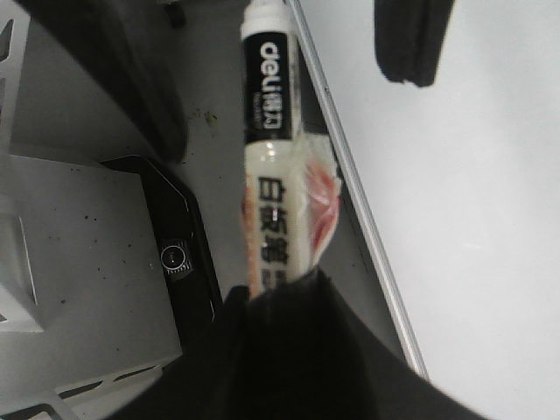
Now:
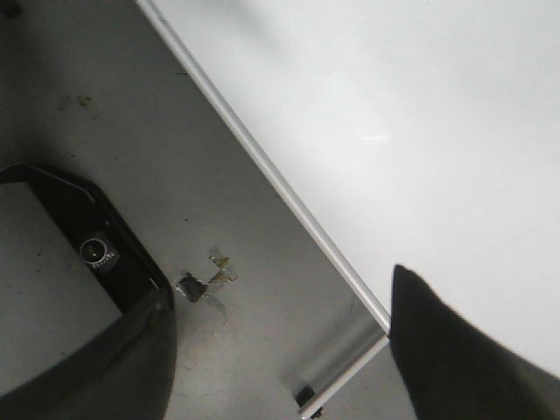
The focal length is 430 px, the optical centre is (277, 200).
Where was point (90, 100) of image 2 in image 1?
[216, 119]
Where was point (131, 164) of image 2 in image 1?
[230, 186]
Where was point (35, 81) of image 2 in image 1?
[176, 89]
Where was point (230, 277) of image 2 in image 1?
hidden
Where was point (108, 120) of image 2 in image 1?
[224, 141]
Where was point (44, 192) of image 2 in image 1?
[151, 189]
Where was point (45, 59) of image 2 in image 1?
[191, 72]
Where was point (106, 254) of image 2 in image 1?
[182, 264]
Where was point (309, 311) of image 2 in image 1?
hidden
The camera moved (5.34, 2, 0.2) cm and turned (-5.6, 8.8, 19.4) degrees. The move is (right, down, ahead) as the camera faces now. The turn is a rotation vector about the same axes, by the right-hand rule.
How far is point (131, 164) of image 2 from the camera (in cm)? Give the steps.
In image 1: (230, 186)
Lens distortion: small
Corrected for the turn = (230, 186) rotated by (5.6, -8.8, -19.4) degrees = (153, 172)
Disparity in x = 153 - 131 = 22 px
Pixels from centre = 153 - 277 = -124 px
Depth = (focal length × move right - pixels from centre × move ahead) / disparity = (430 × 5.34 - (-124) × 0.2) / 22 = (2296.2 - (-24.8)) / 22 = 2321 / 22 = 105.5 cm
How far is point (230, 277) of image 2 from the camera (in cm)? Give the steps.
In image 1: hidden, so can't triangulate
Depth ≈ 108.7 cm
